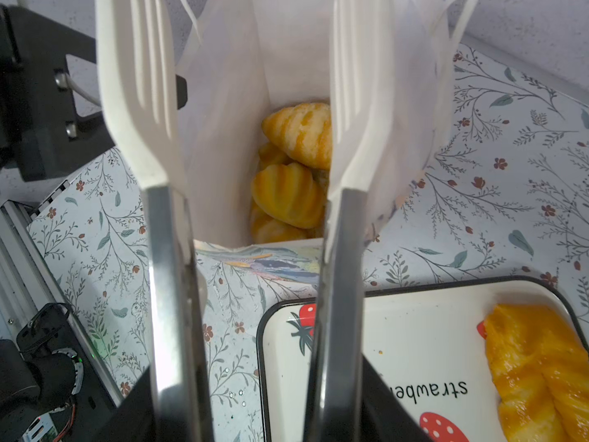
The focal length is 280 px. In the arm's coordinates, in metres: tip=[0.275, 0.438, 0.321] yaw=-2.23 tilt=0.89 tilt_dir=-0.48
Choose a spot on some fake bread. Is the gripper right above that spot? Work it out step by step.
Fake bread: pixel (286, 195)
Where the gripper would land: (304, 321)
Error right in the picture: about -0.006 m
Error up in the picture: about 0.117 m
Picture right, in the arm's axes = (cos(yaw), sin(yaw)) = (cos(-2.23), sin(-2.23)) = (-0.612, -0.790)
Picture up, in the arm's axes = (-sin(yaw), cos(yaw)) = (0.790, -0.612)
Move = error right * picture right + error up * picture up = -0.006 * (-0.612, -0.790) + 0.117 * (0.790, -0.612) = (0.096, -0.067) m
Goal = tip + move = (0.275, 0.438) + (0.096, -0.067) = (0.371, 0.371) m
Length of the move = sqrt(0.096^2 + (-0.067)^2) = 0.117 m
Lined up (within 0.02 m)? 0.117 >= 0.02, so no
